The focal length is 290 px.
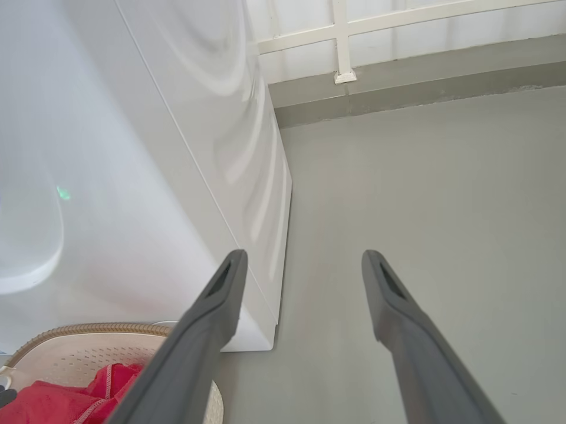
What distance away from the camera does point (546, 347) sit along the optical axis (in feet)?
1.090

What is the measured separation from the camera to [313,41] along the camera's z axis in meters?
0.829

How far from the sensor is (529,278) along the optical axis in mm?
398

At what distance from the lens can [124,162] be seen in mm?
190

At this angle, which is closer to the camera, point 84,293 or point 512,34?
point 84,293

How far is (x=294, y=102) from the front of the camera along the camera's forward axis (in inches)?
34.16

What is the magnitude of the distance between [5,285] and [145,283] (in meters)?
0.194

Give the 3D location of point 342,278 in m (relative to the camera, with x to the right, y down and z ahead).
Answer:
(0.097, 0.109, 0.476)

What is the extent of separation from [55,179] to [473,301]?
0.489m

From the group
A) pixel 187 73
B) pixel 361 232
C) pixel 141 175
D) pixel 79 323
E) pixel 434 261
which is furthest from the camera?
pixel 361 232

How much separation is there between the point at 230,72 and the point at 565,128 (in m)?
0.727

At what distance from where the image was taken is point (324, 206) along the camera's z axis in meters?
0.612

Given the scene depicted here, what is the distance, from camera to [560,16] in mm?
825

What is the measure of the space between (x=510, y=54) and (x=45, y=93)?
1084mm

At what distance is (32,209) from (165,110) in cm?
16.1

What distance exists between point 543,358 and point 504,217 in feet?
0.783

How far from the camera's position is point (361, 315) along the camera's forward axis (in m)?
0.422

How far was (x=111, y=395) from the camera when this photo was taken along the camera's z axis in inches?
12.96

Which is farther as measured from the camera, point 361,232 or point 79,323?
point 361,232

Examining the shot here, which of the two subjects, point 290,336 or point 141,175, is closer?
point 141,175

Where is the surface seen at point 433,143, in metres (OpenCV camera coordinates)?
(0.354, -0.162, 0.675)

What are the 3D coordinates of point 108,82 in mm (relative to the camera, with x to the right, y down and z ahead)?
(-96, -71, 160)

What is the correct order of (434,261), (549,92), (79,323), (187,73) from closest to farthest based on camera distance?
(187,73) → (79,323) → (434,261) → (549,92)
